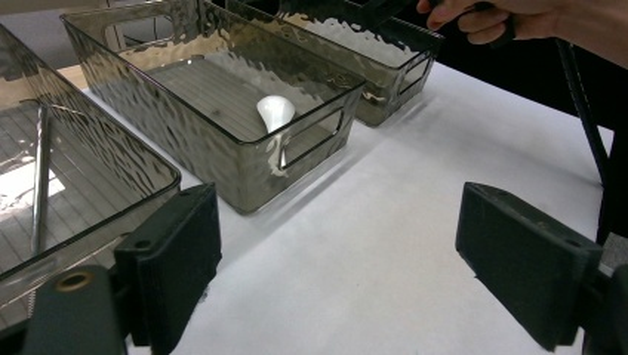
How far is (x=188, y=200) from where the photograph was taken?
8.5 centimetres

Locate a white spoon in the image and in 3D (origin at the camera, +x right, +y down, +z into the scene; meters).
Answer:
(274, 113), at (-0.041, -0.068, 0.339)

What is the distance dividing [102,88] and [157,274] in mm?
333

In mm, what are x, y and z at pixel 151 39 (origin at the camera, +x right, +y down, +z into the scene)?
(-195, -167, 384)

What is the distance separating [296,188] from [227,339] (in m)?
0.14

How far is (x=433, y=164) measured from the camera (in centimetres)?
34.7

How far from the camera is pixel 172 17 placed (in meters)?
0.39

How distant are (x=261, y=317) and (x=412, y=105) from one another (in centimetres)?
33.6

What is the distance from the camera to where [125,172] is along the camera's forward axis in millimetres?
243

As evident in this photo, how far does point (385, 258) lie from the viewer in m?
0.25

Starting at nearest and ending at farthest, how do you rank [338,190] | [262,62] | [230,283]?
[230,283] < [338,190] < [262,62]

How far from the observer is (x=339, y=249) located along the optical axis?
25.2 cm

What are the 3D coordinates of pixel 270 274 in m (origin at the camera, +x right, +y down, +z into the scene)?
(-0.031, 0.069, 0.229)

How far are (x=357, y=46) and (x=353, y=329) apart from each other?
0.42 metres

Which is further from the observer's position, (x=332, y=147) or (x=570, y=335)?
(x=332, y=147)

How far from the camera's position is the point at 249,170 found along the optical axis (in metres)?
0.23

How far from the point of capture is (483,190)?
0.09m

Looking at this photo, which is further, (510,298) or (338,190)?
(338,190)
